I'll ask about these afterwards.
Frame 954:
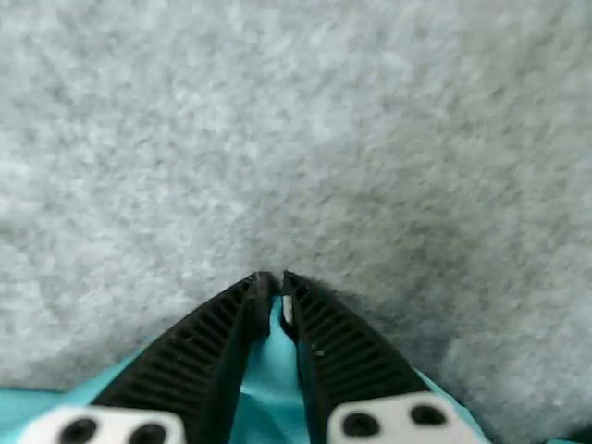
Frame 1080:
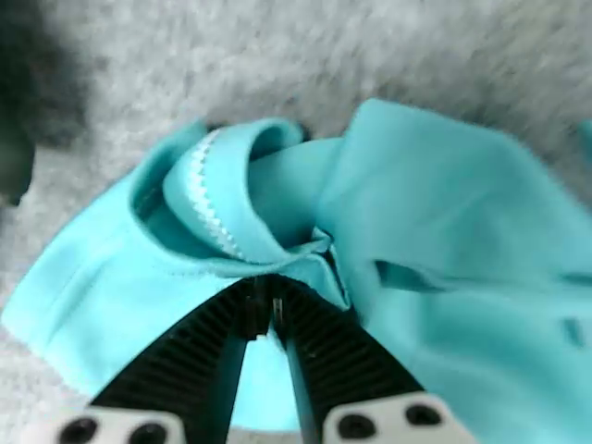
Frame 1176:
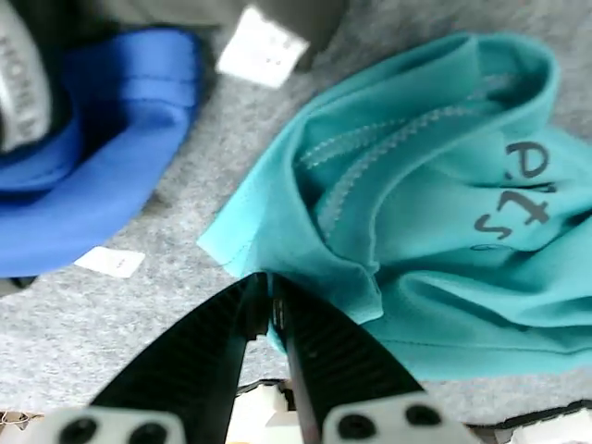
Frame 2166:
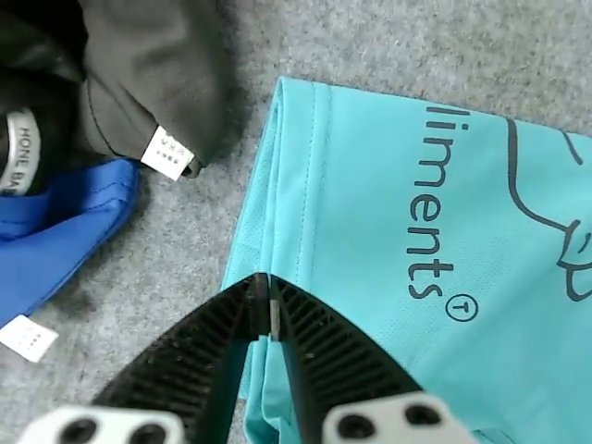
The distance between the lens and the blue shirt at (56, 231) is sixteen centimetres.
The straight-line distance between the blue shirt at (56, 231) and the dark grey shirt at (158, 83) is seven centimetres.
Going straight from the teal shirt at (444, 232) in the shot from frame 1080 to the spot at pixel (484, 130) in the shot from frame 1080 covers three centimetres.
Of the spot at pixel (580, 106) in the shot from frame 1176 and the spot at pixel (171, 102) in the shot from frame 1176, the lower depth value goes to the spot at pixel (171, 102) in the shot from frame 1176.
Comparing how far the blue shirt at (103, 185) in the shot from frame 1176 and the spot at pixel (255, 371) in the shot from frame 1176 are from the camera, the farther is the spot at pixel (255, 371) in the shot from frame 1176.
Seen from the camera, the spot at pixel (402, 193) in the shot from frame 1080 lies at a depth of twelve centimetres.
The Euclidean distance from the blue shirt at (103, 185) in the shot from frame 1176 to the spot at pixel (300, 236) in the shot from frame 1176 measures five centimetres.
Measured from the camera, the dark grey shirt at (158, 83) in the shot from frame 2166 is fourteen centimetres away.
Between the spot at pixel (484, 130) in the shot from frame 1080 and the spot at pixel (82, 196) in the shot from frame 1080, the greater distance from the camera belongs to the spot at pixel (82, 196) in the shot from frame 1080.
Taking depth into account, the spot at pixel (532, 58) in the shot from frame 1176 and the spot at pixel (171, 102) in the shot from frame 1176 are nine centimetres apart.
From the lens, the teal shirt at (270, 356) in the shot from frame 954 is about eleven centimetres away.
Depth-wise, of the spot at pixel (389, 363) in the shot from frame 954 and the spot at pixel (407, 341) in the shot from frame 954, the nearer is the spot at pixel (389, 363) in the shot from frame 954.
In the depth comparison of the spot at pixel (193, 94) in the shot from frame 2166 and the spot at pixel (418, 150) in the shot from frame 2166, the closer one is the spot at pixel (193, 94) in the shot from frame 2166.
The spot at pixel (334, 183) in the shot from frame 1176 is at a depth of twelve centimetres.
